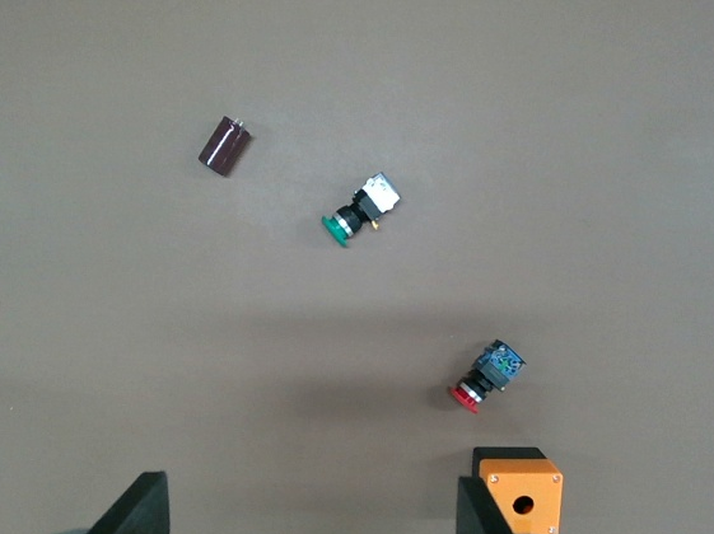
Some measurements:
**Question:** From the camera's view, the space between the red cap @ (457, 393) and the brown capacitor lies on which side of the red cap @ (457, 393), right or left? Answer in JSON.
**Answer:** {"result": "left"}

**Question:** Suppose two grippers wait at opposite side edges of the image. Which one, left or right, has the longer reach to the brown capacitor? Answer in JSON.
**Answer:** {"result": "right"}

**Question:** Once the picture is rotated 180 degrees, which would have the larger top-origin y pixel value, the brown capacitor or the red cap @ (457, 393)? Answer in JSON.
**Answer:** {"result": "the brown capacitor"}

